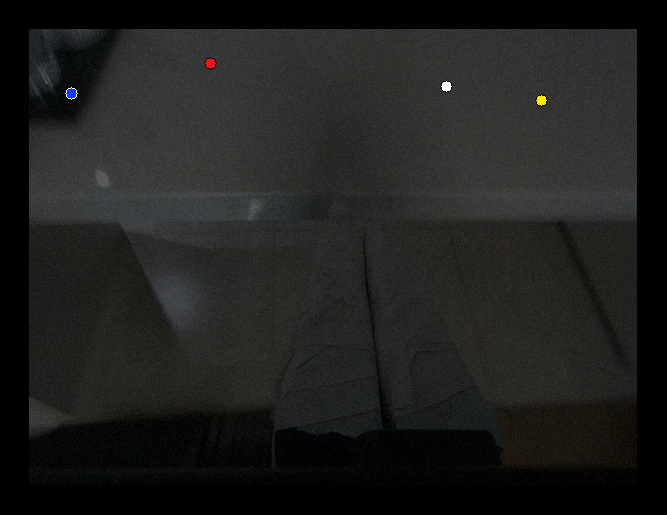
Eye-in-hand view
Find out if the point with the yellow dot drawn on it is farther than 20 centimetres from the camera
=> Yes.
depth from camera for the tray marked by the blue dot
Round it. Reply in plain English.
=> It's 42 centimetres away.
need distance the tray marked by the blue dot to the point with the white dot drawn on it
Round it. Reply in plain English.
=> approx 41 centimetres
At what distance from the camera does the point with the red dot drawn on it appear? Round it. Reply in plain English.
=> Roughly 46 centimetres.
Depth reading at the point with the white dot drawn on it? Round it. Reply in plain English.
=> It's 47 centimetres away.
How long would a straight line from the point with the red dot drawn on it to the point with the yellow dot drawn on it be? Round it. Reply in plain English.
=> Around 38 centimetres.
